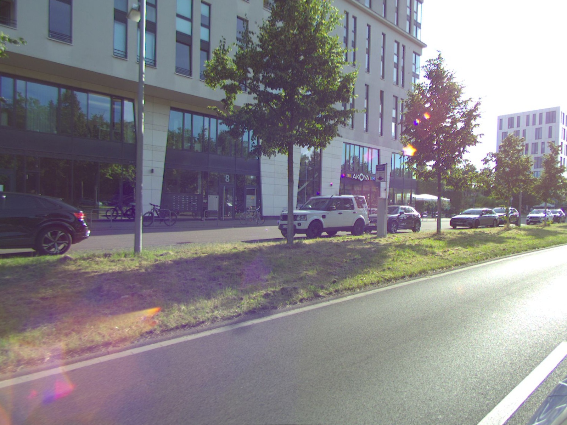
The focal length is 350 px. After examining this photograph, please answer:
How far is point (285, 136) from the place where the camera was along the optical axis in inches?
383

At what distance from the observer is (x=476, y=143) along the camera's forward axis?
54.1 feet

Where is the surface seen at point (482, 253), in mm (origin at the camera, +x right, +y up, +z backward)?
(6142, -1206, -10806)

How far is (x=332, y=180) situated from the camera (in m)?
31.4

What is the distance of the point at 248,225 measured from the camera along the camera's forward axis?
21.0 metres

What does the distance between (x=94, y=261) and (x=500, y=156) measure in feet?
81.4

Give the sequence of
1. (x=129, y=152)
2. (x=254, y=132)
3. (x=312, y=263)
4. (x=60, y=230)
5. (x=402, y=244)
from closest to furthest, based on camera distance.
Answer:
(x=312, y=263)
(x=60, y=230)
(x=254, y=132)
(x=402, y=244)
(x=129, y=152)

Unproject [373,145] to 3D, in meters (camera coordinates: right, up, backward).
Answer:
(9.05, 6.44, -35.11)

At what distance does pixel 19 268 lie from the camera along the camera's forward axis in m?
6.80

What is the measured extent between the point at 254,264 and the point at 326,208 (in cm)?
720

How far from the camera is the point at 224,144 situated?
5157 cm

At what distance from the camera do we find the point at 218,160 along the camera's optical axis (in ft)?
79.3

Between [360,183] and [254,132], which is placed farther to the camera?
[360,183]

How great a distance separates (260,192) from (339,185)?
8.74m

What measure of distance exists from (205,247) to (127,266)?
2.91m

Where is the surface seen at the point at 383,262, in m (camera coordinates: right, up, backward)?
(2.46, -1.20, -8.66)

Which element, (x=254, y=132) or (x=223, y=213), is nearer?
(x=254, y=132)

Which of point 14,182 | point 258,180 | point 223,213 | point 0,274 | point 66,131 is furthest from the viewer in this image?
point 223,213

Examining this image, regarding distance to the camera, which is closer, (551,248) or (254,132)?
(254,132)

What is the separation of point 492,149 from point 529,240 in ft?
33.9

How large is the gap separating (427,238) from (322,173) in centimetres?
1609

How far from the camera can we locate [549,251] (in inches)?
484

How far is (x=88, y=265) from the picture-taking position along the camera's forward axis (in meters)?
7.38
